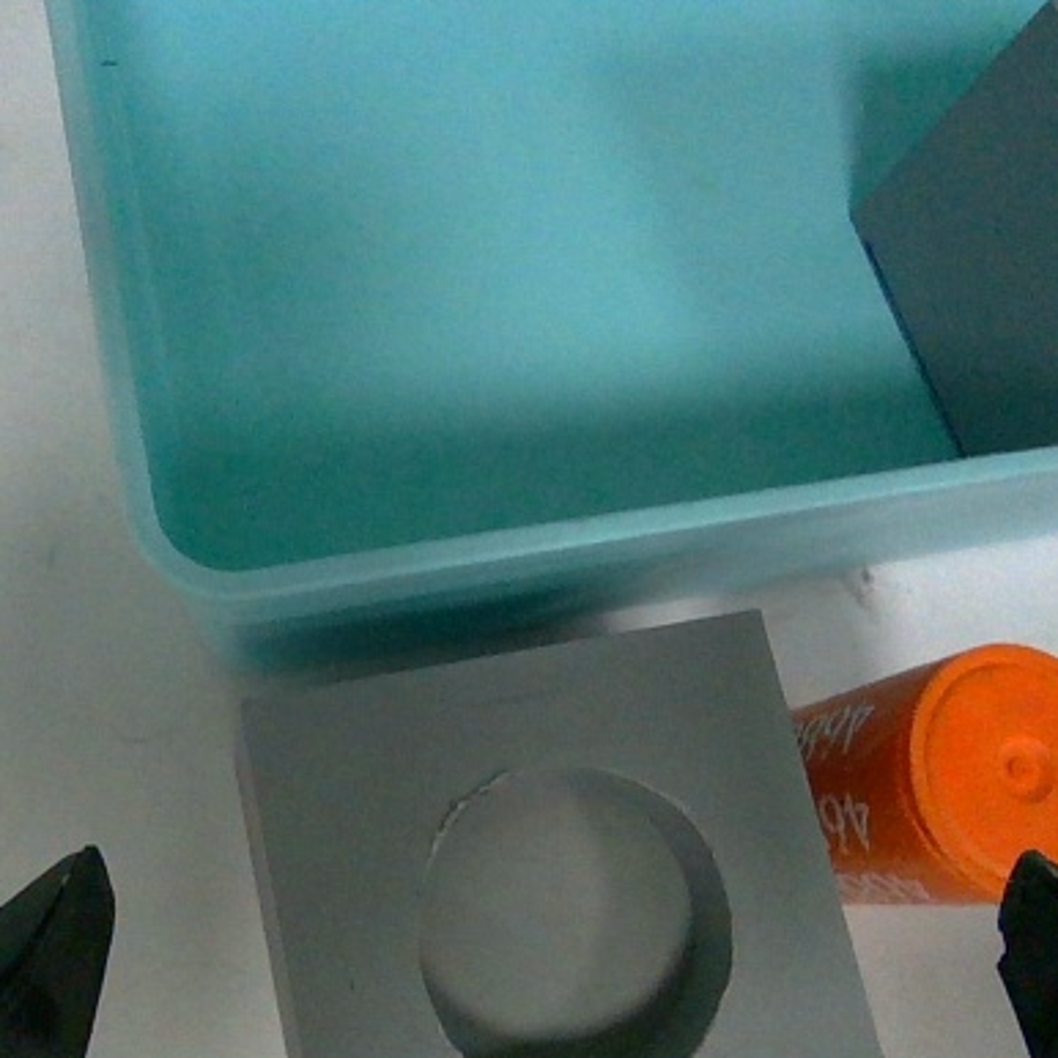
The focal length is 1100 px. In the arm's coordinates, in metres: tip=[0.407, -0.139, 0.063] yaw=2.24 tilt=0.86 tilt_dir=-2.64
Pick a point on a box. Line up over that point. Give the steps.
Box: at (491, 289)
Where the gripper would land: (404, 911)
Offset right in the image ≈ 0.031 m
Offset up in the image ≈ 0.159 m
Image right, in the arm's axes = (cos(yaw), sin(yaw)) = (cos(2.24), sin(2.24)) = (-0.620, 0.784)
Image up, in the arm's axes = (-sin(yaw), cos(yaw)) = (-0.784, -0.620)
Move = offset right · image right + offset up · image up = 0.031 · (-0.620, 0.784) + 0.159 · (-0.784, -0.620) = (-0.144, -0.074) m
Goal = tip + move = (0.407, -0.139) + (-0.144, -0.074) = (0.263, -0.213) m
Distance to move = √((-0.144)² + (-0.074)²) = 0.162 m
Lined up before the move (within 0.02 m)? 0.162 ≥ 0.02, so no
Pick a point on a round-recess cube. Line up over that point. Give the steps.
Round-recess cube: at (571, 941)
Where the gripper would land: (404, 911)
Offset right in the image ≈ 0.027 m
Offset up in the image ≈ -0.003 m
Image right, in the arm's axes = (cos(yaw), sin(yaw)) = (cos(2.24), sin(2.24)) = (-0.620, 0.784)
Image up, in the arm's axes = (-sin(yaw), cos(yaw)) = (-0.784, -0.620)
Move = offset right · image right + offset up · image up = 0.027 · (-0.620, 0.784) + (-0.003) · (-0.784, -0.620) = (-0.014, 0.023) m
Goal = tip + move = (0.407, -0.139) + (-0.014, 0.023) = (0.393, -0.116) m
Distance to move = √((-0.014)² + 0.023²) = 0.027 m
Lined up before the move (within 0.02 m)? 0.027 ≥ 0.02, so no
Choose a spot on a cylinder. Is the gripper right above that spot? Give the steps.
Cylinder: at (971, 785)
Where the gripper would land: (404, 911)
Offset right in the image ≈ 0.096 m
Offset up in the image ≈ 0.023 m
Image right, in the arm's axes = (cos(yaw), sin(yaw)) = (cos(2.24), sin(2.24)) = (-0.620, 0.784)
Image up, in the arm's axes = (-sin(yaw), cos(yaw)) = (-0.784, -0.620)
Move = offset right · image right + offset up · image up = 0.096 · (-0.620, 0.784) + 0.023 · (-0.784, -0.620) = (-0.078, 0.061) m
Goal = tip + move = (0.407, -0.139) + (-0.078, 0.061) = (0.329, -0.078) m
Distance to move = √((-0.078)² + 0.061²) = 0.099 m
Lined up (within 0.02 m)? 0.099 ≥ 0.02, so no
